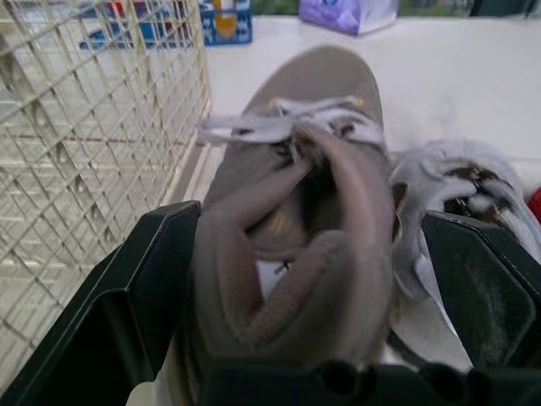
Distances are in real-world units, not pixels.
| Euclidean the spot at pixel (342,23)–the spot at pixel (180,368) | 48.9 centimeters |
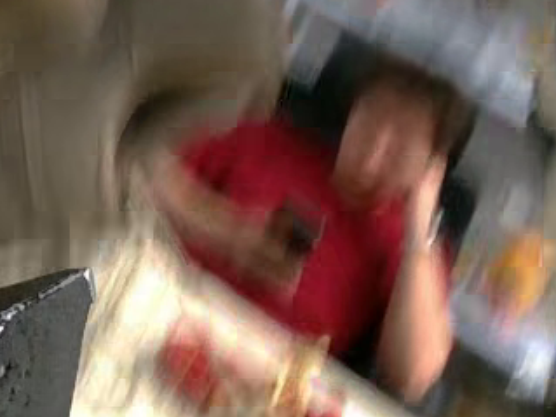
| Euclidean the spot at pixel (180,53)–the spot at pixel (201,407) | 36.7 centimeters |
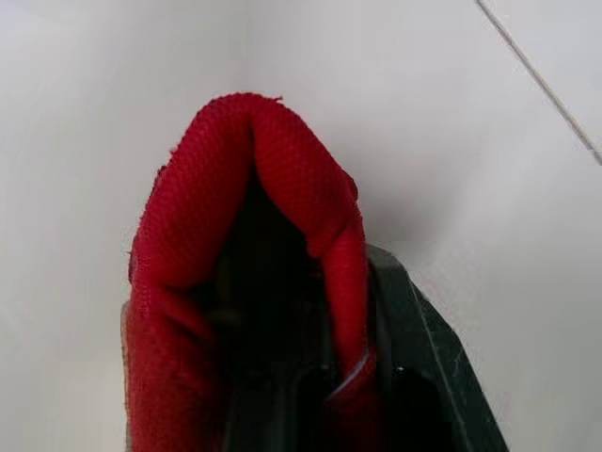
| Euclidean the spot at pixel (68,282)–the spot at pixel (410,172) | 10.2 centimeters |
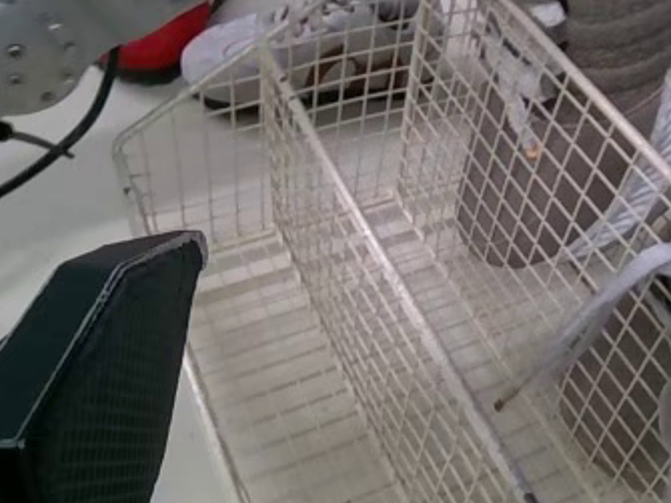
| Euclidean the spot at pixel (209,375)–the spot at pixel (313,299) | 6.3 centimeters |
